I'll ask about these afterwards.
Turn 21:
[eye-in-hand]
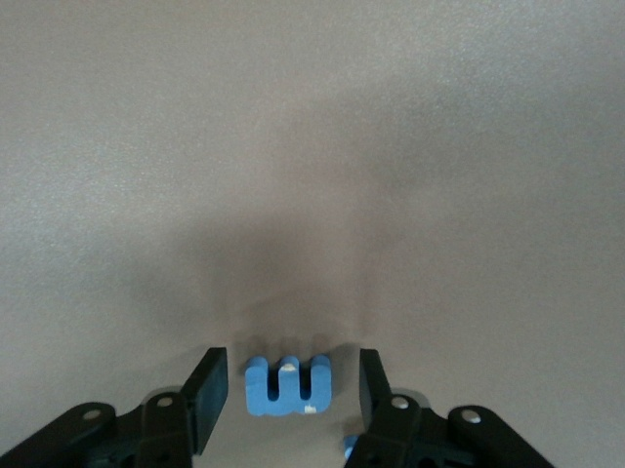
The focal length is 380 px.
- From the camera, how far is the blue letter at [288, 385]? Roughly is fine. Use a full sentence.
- In this image, the depth of the blue letter at [288, 385] is roughly 160 mm.
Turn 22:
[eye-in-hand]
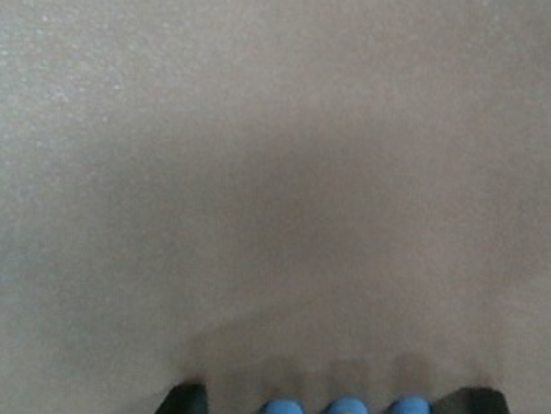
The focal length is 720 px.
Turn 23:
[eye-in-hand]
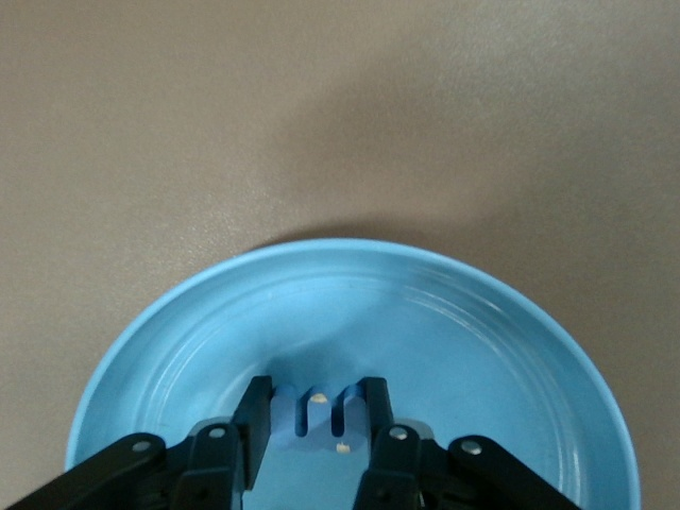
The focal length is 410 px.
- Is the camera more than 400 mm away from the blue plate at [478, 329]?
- No.
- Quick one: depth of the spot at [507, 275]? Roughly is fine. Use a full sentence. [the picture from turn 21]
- Seen from the camera, the spot at [507, 275] lies at a depth of 159 mm.
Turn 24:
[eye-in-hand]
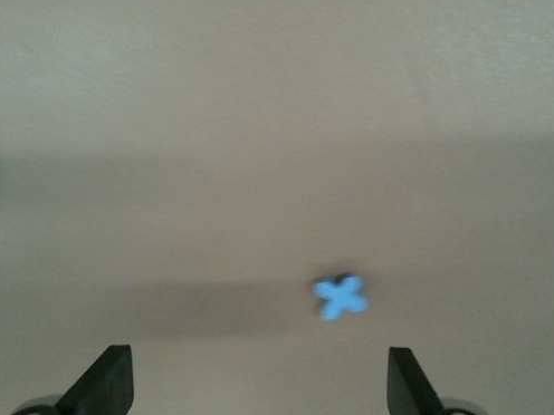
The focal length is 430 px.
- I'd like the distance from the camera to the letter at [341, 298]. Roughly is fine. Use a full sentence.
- The depth at the letter at [341, 298] is 245 mm.
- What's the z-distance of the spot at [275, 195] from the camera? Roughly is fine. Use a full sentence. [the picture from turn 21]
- The image puts the spot at [275, 195] at a depth of 151 mm.
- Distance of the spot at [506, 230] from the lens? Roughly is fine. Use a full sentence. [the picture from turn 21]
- The camera is separated from the spot at [506, 230] by 155 mm.
